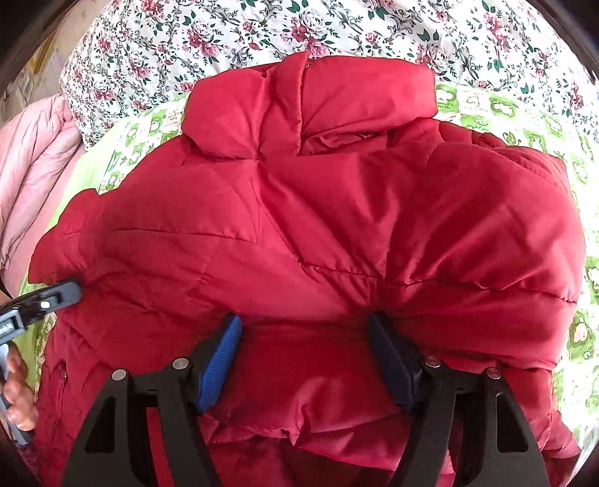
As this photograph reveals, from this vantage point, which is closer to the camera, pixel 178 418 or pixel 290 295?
pixel 178 418

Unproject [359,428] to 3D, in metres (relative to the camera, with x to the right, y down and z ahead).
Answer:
(0.022, 0.068, 0.070)

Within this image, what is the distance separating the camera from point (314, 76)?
154mm

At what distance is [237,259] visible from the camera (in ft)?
0.35

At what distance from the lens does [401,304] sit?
0.10 m

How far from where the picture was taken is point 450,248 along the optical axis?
81mm

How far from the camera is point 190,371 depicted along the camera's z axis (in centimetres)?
6.8

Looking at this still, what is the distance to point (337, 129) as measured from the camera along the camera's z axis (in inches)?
6.09

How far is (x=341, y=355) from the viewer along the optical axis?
0.323 feet

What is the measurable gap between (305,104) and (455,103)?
0.17 m

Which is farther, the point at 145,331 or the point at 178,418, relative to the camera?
the point at 145,331

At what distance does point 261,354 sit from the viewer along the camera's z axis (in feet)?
0.34

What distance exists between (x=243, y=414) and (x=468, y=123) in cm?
28.7

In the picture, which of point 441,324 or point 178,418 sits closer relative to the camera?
point 178,418

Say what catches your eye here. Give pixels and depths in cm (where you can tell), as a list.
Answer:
- floral sheet (261, 29)
- red puffy jacket (318, 224): 10.8 cm
- green-patterned blanket (505, 109)
- pink quilted garment (33, 149)

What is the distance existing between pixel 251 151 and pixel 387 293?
0.16 m

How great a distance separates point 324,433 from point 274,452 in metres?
0.03

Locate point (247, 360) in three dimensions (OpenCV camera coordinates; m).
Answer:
(-0.027, 0.050, 0.101)
